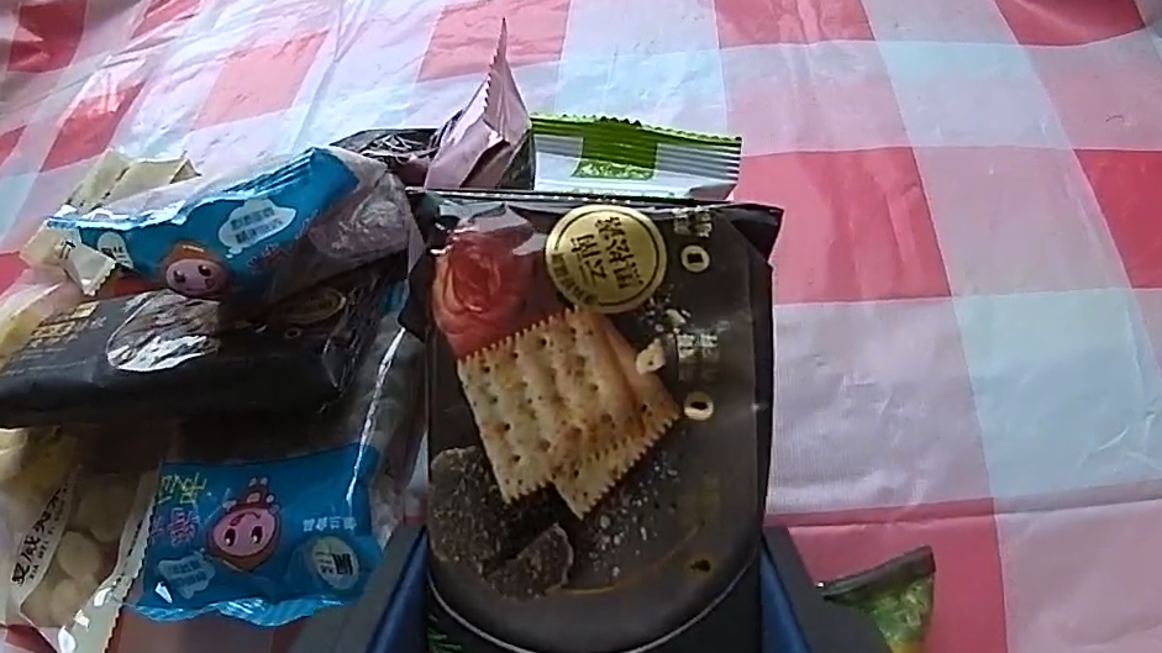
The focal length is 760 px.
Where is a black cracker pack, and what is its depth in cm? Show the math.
Location: (597, 338)
Opposite edges: (431, 555), (756, 557)
Apparent size = √((756 - 431)² + (557 - 555)²) = 325 px
Real size ≈ 4.8 cm
Depth = focal length · real size / apparent size = 760 · 4.8 / 325 = 11.2 cm
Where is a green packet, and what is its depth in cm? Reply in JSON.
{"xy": [583, 154], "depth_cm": 19.6}
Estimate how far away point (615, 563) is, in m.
0.11
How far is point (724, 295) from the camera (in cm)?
11.8
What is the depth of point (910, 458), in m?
0.16
